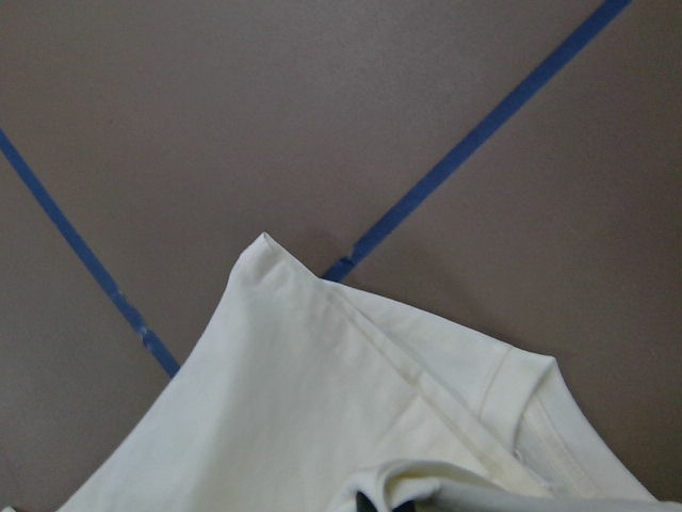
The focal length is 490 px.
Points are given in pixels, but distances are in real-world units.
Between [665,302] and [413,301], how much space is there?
0.409ft

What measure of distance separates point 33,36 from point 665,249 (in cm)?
43.8

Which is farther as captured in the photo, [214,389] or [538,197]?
[214,389]

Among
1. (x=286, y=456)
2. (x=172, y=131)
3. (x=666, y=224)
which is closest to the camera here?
(x=666, y=224)

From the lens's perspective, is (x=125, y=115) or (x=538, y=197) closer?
(x=538, y=197)

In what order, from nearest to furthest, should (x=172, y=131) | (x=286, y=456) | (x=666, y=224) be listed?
1. (x=666, y=224)
2. (x=286, y=456)
3. (x=172, y=131)

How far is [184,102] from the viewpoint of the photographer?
0.326 m

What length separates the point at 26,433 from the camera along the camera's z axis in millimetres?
335

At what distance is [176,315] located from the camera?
1.029 feet

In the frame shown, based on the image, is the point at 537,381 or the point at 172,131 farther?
the point at 172,131

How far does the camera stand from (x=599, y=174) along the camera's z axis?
0.257 metres

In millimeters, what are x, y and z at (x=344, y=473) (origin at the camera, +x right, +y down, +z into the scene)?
(1, 121, 273)

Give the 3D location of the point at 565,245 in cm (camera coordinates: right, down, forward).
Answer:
(11.7, -0.4, 25.8)

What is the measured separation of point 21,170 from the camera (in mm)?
356

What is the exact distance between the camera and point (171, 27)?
1.096 ft

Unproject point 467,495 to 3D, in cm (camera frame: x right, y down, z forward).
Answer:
(4.1, 7.8, 16.0)

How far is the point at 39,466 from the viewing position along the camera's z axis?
1.082 feet

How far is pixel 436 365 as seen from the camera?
0.268m

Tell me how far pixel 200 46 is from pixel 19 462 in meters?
0.307

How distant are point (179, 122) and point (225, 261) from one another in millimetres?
100

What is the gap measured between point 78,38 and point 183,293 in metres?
0.205

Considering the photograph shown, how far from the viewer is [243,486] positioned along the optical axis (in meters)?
0.287

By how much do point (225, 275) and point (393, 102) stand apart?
0.146 metres
